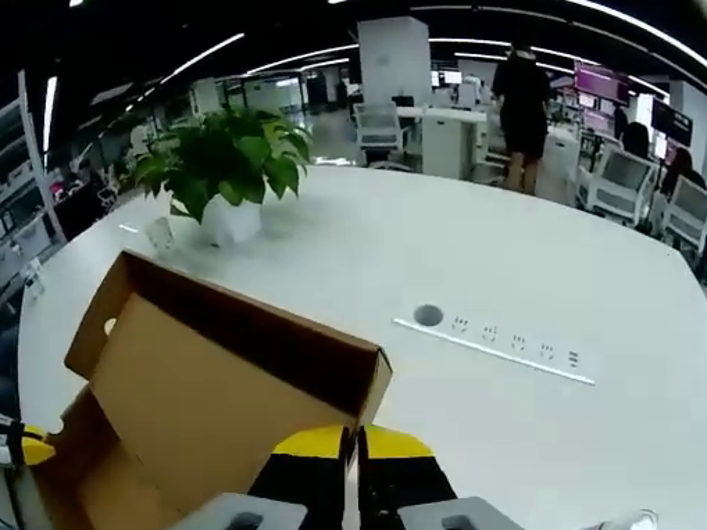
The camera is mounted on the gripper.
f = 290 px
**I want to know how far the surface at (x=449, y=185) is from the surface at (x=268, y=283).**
59.9 centimetres.

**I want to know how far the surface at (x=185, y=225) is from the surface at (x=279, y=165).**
43.1 centimetres.

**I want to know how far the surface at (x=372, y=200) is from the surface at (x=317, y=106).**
553.3 centimetres.

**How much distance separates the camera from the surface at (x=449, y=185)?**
81.0 centimetres.

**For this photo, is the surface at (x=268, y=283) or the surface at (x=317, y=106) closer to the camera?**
The surface at (x=268, y=283).

